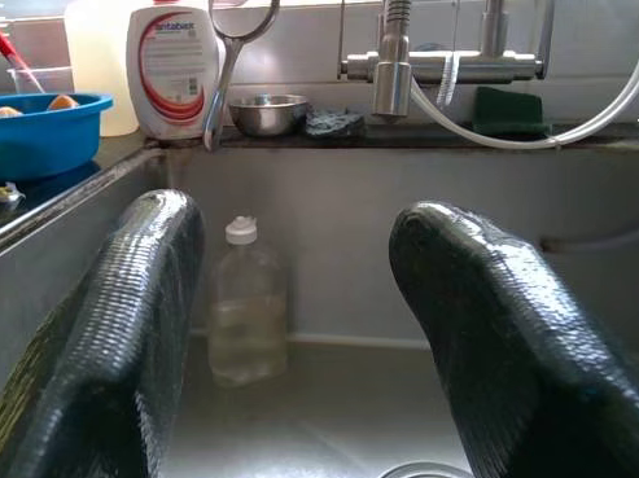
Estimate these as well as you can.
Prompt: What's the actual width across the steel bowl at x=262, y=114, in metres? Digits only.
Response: 0.077

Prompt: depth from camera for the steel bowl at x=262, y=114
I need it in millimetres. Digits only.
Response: 535

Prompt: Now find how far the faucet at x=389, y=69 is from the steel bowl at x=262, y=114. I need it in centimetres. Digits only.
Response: 22.9

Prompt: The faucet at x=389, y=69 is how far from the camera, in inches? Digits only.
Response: 12.6

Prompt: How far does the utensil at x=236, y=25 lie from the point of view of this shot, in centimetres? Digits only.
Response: 55.4

